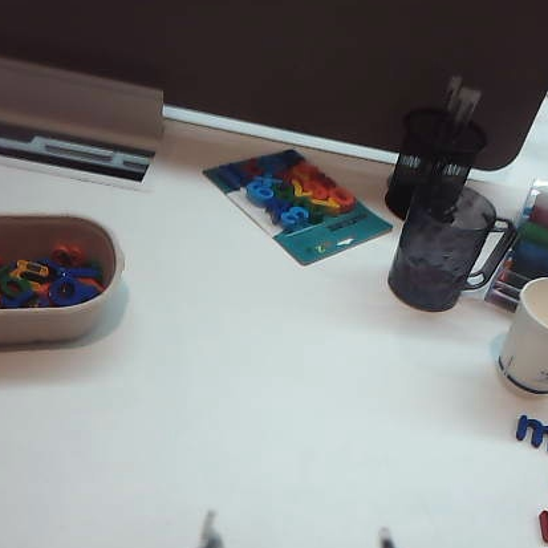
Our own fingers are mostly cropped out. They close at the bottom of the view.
How far the fingers are from the cup at (546, 312)? [m] Roughly is fine. Leave out the unit.
Answer: 0.45
